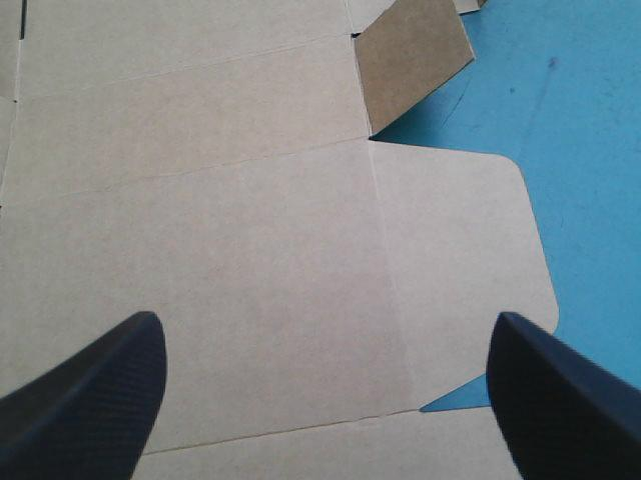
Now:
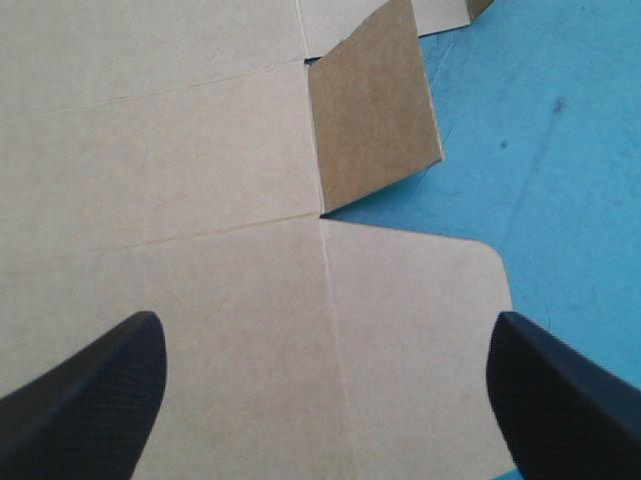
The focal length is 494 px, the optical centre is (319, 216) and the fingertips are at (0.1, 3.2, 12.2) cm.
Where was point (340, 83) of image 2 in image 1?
[383, 39]
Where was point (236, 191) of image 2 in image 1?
[298, 125]
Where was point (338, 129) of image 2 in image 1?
[382, 71]
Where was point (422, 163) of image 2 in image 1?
[458, 66]
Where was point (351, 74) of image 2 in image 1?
[393, 29]
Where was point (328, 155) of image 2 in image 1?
[374, 92]
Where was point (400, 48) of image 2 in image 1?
out of view
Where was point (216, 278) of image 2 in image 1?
[281, 189]
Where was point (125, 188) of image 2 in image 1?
[204, 126]
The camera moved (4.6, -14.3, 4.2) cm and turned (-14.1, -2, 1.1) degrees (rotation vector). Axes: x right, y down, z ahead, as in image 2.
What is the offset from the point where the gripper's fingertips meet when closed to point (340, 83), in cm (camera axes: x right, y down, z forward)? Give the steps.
Same point in image 1: (383, 39)
Lens distortion: small
Without the rotation = (383, 39) rotated by (14.1, 2, -1.1) degrees = (405, -118)
Disparity in y = -118 - 83 = -201 px
Pixels from centre = -118 - 216 = -334 px
Depth = (focal length · move down - pixels from centre · move ahead) / disparity = (494 · (-14.3) - (-334) · 4.2) / (-201) = (-7064.2 - (-1402.8)) / (-201) = -5661.4 / (-201) = 28.2 cm
Right of the camera = (x - centre x) · depth / focal length = (340 - 319) · 28.2 / 494 = 1.2 cm
Down from the camera = (y - centre y) · depth / focal length = (83 - 216) · 28.2 / 494 = -7.6 cm
Offset = (right, down, depth) - fingertips = (1.2, -7.6, 28.2) - (0.1, 3.2, 12.2) = (1.1, -10.8, 16.0) cm
Between the fingers? no
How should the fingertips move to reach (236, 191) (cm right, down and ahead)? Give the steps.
Same point in image 1: (298, 125)
Lens distortion: small
Without the rotation = (298, 125) rotated by (14.1, 2, -1.1) degrees = (311, -9)
Disparity in y = -9 - 191 = -200 px
Pixels from centre = -9 - 216 = -225 px
Depth = (focal length · move down - pixels from centre · move ahead) / disparity = (494 · (-14.3) - (-225) · 4.2) / (-200) = (-7064.2 - (-945)) / (-200) = -6119.2 / (-200) = 30.6 cm
Right of the camera = (x - centre x) · depth / focal length = (236 - 319) · 30.6 / 494 = -5.1 cm
Down from the camera = (y - centre y) · depth / focal length = (191 - 216) · 30.6 / 494 = -1.5 cm
Offset = (right, down, depth) - fingertips = (-5.1, -1.5, 30.6) - (0.1, 3.2, 12.2) = (-5.2, -4.7, 18.4) cm
Between the fingers? no
